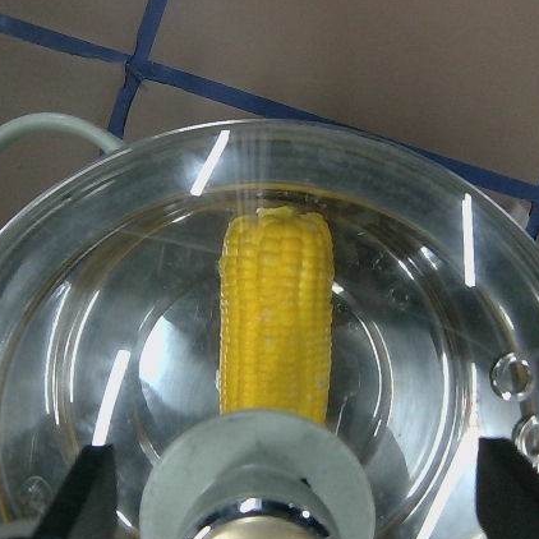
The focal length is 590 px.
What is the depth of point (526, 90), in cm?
33.0
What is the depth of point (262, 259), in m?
0.243
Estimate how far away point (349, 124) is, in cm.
33.2
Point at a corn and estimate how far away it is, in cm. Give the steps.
Pixel: (277, 250)
Edges: (221, 313), (331, 316)
Span in pixels = √((331 − 221)² + (316 − 313)²) = 110 px
Real span ≈ 4.7 cm
Depth = focal length × real span / span in pixels = 590 × 4.7 / 110 = 25.2 cm
